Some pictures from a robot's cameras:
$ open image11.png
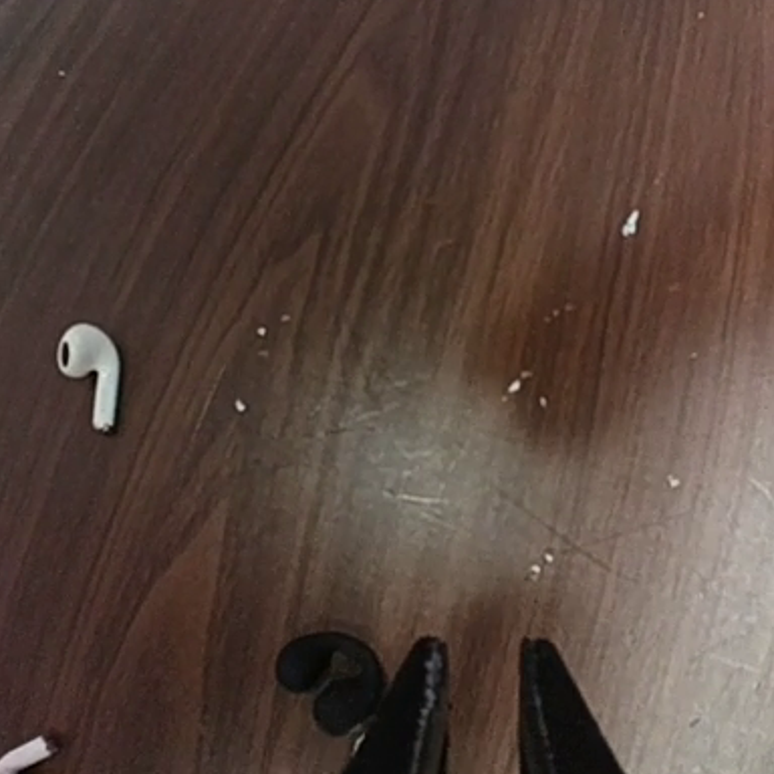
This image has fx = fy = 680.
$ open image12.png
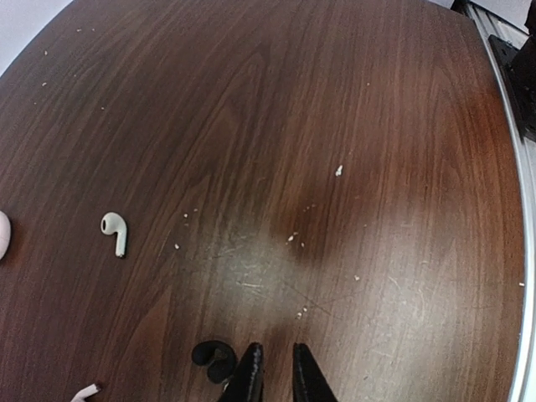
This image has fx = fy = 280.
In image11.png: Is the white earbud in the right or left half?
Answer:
Left.
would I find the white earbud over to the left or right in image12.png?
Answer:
Left.
